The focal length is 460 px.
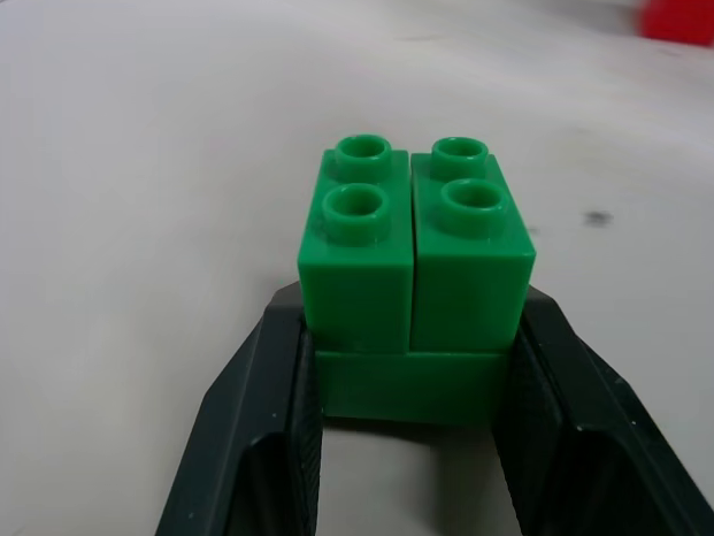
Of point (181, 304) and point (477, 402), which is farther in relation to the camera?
point (181, 304)

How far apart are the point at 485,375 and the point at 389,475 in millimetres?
24

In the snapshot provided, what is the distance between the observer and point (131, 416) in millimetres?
86

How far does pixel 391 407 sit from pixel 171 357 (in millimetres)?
46

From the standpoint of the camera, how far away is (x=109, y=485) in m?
0.078

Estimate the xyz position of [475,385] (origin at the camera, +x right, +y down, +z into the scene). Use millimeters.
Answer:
(20, 20, 77)

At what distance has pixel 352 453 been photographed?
78mm

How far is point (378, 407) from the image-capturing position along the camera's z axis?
83mm

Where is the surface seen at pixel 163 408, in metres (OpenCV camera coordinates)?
(-0.037, 0.027, 0.086)

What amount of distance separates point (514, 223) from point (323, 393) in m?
0.044

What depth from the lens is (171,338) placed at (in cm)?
9.6

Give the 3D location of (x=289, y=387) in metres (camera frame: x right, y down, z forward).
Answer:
(-0.009, 0.016, 0.063)

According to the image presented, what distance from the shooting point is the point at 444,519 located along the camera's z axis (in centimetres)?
7.4

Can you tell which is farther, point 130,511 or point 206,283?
point 206,283

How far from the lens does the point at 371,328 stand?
0.231 feet

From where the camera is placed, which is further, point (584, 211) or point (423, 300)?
point (584, 211)

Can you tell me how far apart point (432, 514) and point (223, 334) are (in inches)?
2.05

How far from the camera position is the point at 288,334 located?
0.235 feet

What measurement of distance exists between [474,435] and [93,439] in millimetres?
70

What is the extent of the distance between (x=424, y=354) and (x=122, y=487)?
57 millimetres

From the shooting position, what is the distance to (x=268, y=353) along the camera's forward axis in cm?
6.8
